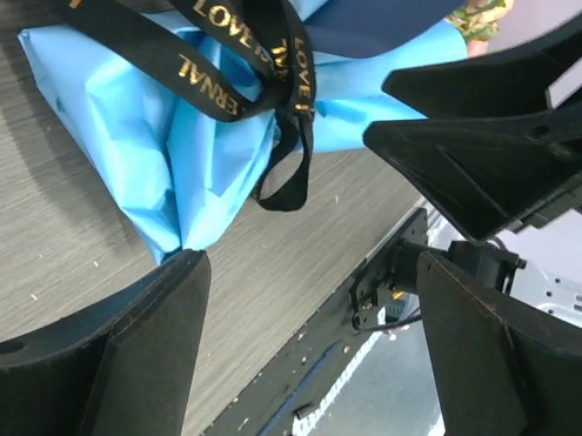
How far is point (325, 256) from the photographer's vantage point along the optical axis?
45.9cm

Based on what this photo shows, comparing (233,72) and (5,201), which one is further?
(233,72)

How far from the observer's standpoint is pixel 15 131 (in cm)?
22.0

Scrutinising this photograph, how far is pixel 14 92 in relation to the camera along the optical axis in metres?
0.216

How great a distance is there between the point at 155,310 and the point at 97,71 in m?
0.144

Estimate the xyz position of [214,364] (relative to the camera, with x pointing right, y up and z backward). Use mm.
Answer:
(-57, -111, -358)

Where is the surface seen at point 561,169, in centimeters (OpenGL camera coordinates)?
(11.7, 2.1, -19.1)

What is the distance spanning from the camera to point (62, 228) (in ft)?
0.809

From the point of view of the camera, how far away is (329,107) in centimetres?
33.2

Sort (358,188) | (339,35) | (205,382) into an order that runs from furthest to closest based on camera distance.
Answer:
(358,188)
(205,382)
(339,35)

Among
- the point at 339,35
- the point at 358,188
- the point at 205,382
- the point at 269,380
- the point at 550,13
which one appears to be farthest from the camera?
the point at 550,13

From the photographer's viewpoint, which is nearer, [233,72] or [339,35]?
[233,72]

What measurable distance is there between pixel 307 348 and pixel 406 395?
1.114ft

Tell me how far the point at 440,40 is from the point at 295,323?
0.278 meters

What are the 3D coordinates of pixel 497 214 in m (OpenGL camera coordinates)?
(0.101, 0.002, -0.218)

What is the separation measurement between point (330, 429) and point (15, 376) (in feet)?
1.735

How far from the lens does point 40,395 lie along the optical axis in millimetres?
62

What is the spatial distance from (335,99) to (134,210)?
15.8 centimetres

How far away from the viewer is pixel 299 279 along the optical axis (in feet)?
1.410

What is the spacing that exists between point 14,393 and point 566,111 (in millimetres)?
205

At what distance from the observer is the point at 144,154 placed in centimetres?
23.2

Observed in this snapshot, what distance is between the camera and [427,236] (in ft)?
2.157

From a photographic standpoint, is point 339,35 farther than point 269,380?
No
